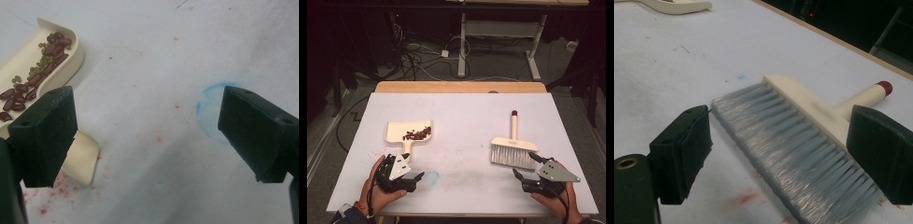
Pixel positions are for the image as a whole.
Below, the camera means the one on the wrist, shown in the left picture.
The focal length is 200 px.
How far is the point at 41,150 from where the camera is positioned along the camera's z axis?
0.073m

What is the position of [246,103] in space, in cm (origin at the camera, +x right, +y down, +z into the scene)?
(4.1, -0.3, 8.9)

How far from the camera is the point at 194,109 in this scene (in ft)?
0.496

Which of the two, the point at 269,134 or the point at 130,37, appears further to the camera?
the point at 130,37

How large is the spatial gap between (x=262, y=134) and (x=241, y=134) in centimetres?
1.2

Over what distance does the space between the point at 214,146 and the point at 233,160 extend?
0.014m

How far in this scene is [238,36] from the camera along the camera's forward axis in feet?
0.582

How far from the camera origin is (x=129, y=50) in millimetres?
194

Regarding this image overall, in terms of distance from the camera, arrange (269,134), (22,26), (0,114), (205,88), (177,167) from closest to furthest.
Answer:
(269,134)
(177,167)
(205,88)
(0,114)
(22,26)

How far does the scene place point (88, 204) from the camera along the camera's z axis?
5.18 inches

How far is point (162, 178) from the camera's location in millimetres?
132

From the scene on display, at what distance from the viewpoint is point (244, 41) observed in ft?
0.568

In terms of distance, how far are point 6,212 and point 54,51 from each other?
192 mm

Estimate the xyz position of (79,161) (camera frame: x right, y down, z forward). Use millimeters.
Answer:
(-52, 37, 147)

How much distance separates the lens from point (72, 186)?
140 millimetres

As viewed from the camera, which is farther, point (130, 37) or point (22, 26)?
point (22, 26)

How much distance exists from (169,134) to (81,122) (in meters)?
0.073
